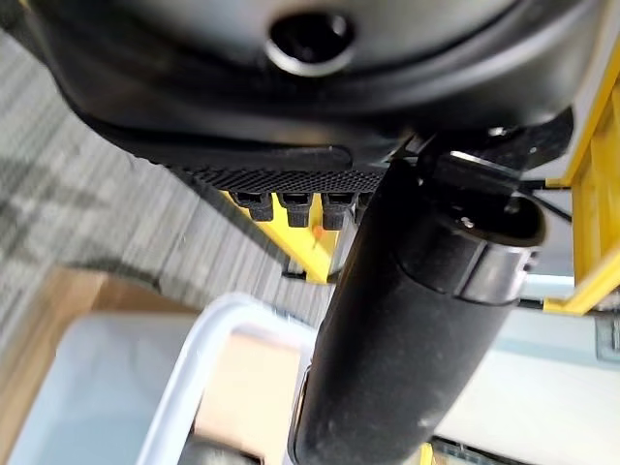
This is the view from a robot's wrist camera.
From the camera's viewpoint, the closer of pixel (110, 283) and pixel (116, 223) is pixel (110, 283).
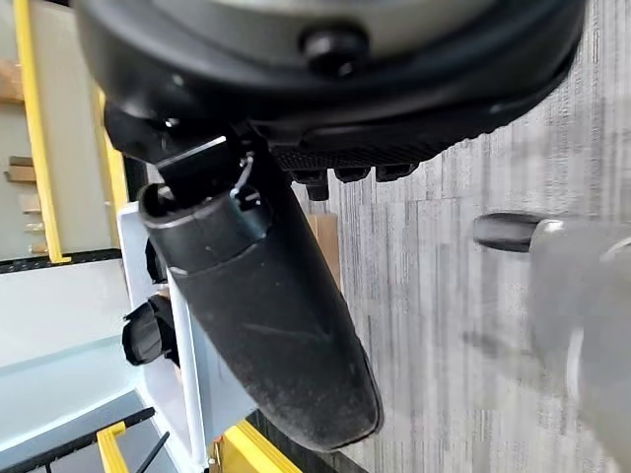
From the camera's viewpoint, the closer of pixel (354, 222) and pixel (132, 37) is pixel (132, 37).
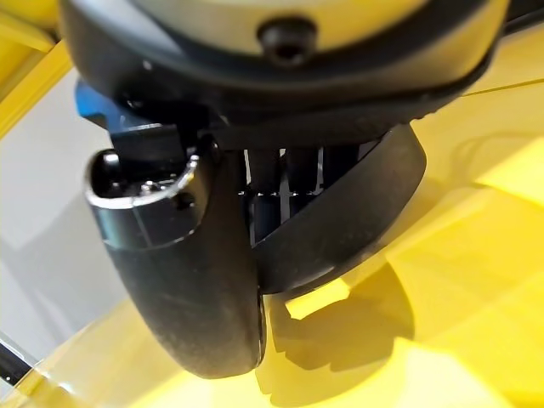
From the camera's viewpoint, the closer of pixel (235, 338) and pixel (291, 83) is pixel (291, 83).
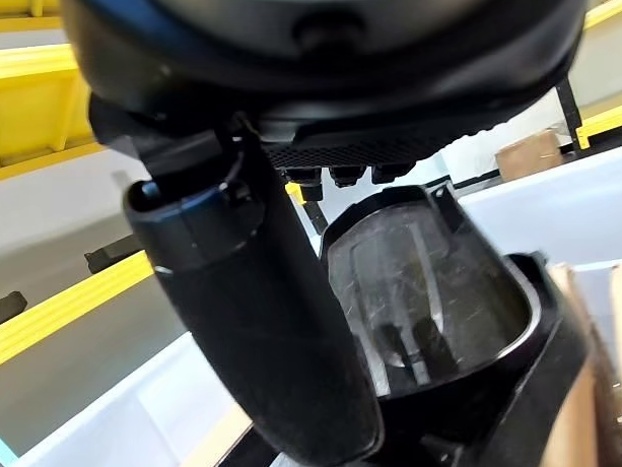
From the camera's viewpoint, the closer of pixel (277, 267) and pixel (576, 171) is pixel (277, 267).
